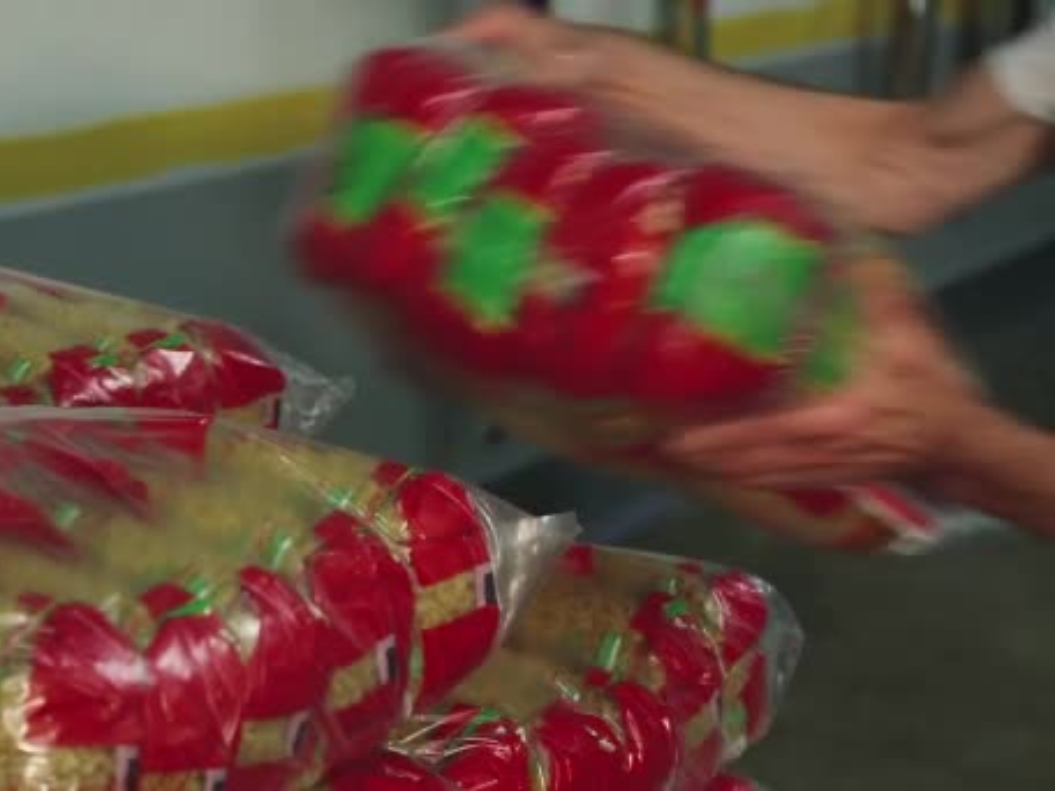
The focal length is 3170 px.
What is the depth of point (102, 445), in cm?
194.5
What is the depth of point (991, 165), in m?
2.650
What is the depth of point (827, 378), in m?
1.887
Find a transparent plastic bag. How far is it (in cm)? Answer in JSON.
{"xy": [588, 281], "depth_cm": 186.1}
